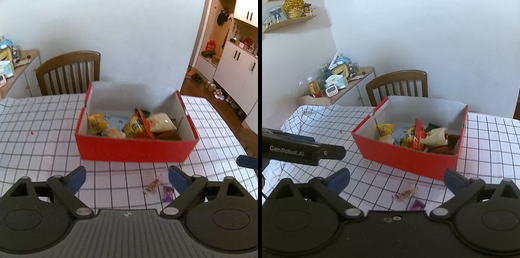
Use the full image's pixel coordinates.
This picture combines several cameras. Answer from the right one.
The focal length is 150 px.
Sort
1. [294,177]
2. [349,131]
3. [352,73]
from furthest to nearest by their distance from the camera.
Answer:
1. [352,73]
2. [349,131]
3. [294,177]

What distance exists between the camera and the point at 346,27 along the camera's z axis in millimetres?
1032

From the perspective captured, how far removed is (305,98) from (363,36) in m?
0.696

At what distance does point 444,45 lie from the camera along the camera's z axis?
90.3cm

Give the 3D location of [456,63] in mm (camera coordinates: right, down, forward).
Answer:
(489, -501, 952)

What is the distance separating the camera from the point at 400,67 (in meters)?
1.143

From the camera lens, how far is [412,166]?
34.3 centimetres

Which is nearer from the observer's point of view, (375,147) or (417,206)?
(417,206)

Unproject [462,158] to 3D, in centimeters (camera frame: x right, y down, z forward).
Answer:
(19.7, 8.0, 36.8)

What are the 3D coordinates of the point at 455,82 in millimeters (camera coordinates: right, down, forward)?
(508, -377, 1060)

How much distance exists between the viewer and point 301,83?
0.835m

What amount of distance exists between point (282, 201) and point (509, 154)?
48.6cm

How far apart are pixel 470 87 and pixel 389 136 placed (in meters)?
0.965

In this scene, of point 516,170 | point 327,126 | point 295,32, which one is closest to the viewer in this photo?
point 516,170

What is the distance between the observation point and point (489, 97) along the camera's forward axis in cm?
100.5

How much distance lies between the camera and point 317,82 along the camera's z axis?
932 millimetres

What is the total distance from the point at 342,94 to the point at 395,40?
59.2 cm

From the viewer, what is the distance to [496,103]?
1.004m

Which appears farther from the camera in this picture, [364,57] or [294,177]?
[364,57]

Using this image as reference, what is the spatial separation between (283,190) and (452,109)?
0.445m

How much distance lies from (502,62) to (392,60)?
0.886m

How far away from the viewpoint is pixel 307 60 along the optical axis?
3.024ft

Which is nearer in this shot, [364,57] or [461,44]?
[461,44]
